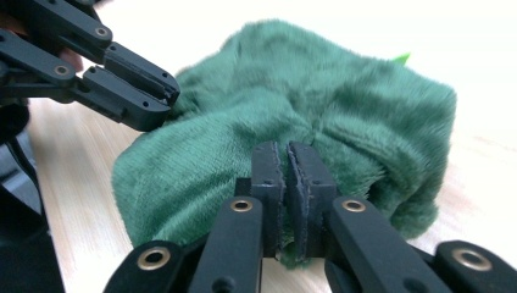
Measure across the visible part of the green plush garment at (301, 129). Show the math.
Physical size ≈ 14.1 cm
Endpoints: (141, 134), (451, 126)
Size in the image = √((451 − 141)² + (134 − 126)²) = 310 px
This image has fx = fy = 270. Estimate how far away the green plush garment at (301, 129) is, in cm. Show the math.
Distance from the camera = focal length × physical size ÷ size in the image = 270 × 14.1 ÷ 310 = 12.3 cm
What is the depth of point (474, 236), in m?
0.130
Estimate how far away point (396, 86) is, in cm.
11.3
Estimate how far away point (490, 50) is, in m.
0.192
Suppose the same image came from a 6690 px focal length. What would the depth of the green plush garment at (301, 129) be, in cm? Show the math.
Distance from the camera = focal length × physical size ÷ size in the image = 6690 × 14.1 ÷ 310 = 304.3 cm
